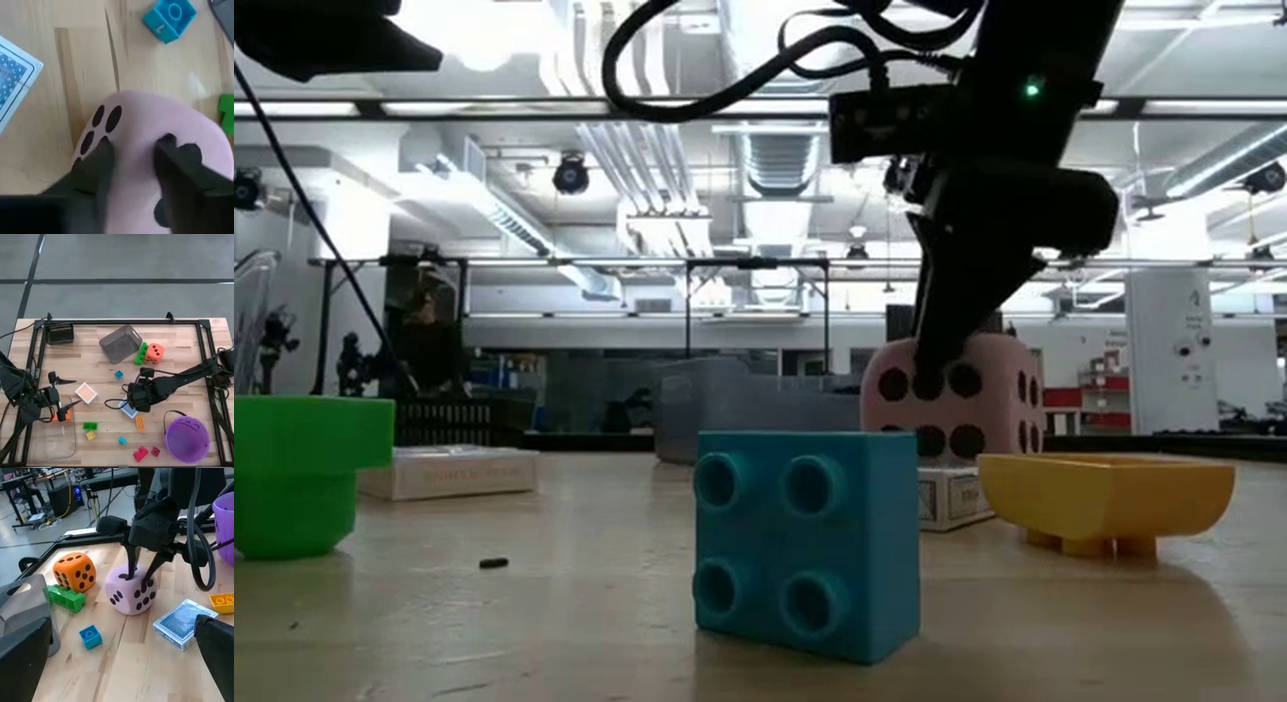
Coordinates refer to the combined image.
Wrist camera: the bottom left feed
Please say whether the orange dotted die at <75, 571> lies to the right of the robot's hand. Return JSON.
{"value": false}
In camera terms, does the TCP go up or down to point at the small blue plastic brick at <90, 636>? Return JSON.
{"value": "down"}
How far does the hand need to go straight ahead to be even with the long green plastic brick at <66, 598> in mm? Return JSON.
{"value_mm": 340}
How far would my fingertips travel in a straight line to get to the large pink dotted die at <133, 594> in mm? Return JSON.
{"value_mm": 279}
